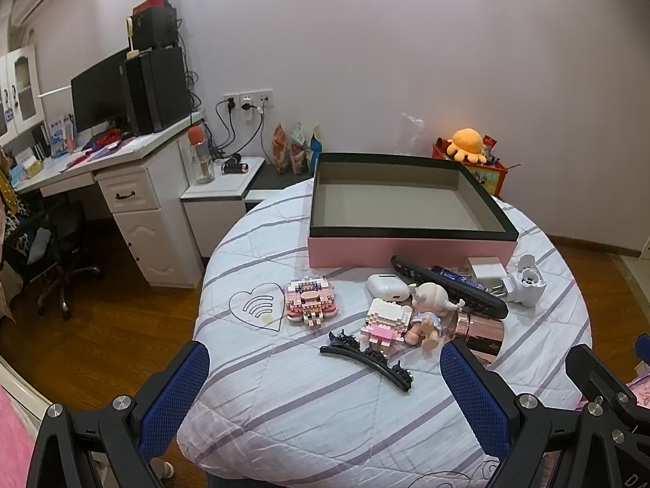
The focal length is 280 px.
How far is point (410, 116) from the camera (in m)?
1.117
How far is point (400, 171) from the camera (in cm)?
49.0
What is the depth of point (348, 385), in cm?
23.2
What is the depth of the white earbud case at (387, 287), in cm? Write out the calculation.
Real span: about 4.8 cm
Edge pixels: (367, 286), (410, 289)
Span in pixels = sqrt((410 - 367)^2 + (289 - 286)^2) = 43 px
Distance from the camera = focal length * real span / span in pixels = 280 * 4.8 / 43 = 31.3 cm
